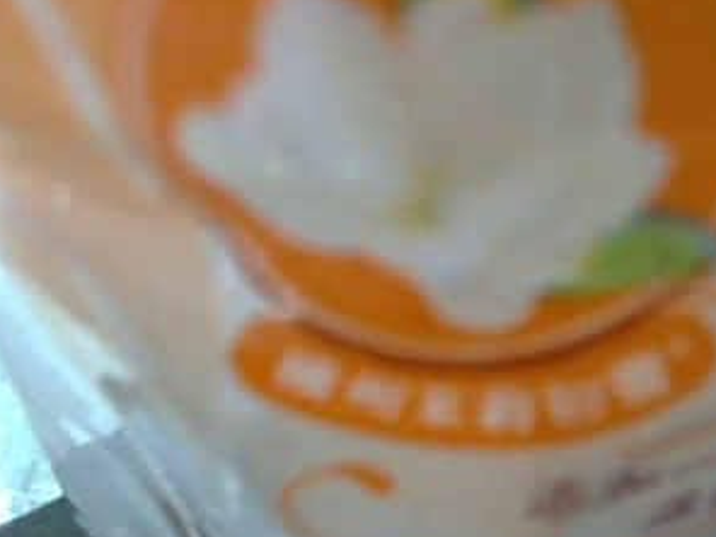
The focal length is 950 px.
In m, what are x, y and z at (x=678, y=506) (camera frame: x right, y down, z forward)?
(0.018, 0.013, 0.051)

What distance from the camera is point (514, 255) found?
0.145 ft

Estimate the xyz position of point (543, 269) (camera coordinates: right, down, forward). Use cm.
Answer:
(0.9, 0.0, 4.4)

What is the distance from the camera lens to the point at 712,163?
4.2cm

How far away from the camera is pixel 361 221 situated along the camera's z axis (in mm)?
45

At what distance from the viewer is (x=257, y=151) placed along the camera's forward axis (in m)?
0.044

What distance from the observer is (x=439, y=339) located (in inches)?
1.83

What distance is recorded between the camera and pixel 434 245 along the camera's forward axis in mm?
45

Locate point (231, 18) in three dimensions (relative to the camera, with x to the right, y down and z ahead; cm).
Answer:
(-0.5, -1.1, 4.3)

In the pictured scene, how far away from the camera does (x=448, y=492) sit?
0.165 ft

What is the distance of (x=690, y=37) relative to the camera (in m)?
0.040

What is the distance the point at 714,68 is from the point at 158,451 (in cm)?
3.8

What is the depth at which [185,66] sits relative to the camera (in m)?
0.044

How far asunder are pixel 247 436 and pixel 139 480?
1.2 cm
